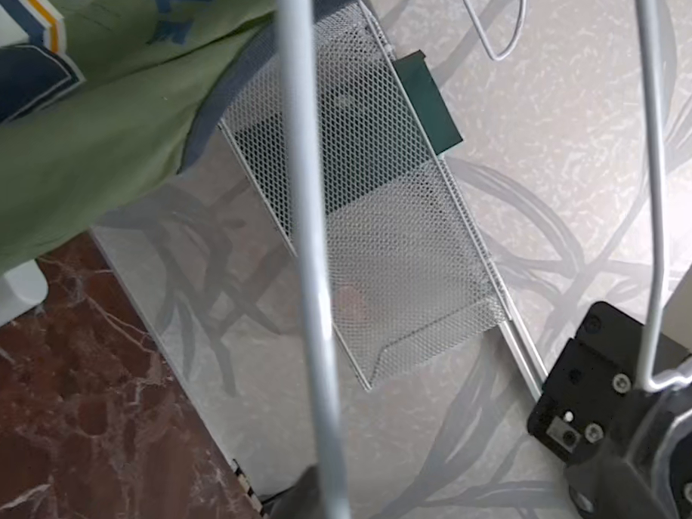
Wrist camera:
deeper object, pixel [448, 131] vs pixel [445, 384] ... Pixel [445, 384].
pixel [25, 499] vs pixel [508, 160] farther ... Pixel [508, 160].
viewer distance to pixel [2, 431] ... 46.9 centimeters.
far object pixel [406, 7] vs pixel [106, 148] ... Pixel [406, 7].
measured distance pixel [106, 148] to pixel [406, 7] ... 40.1 centimeters.
